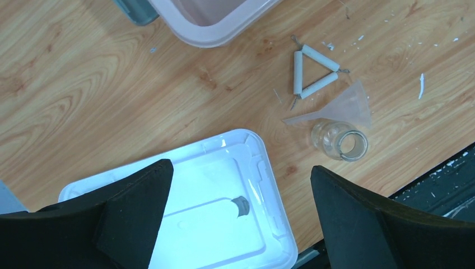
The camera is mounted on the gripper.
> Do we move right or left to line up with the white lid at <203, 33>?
Left.
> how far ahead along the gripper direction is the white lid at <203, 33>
88 millimetres.
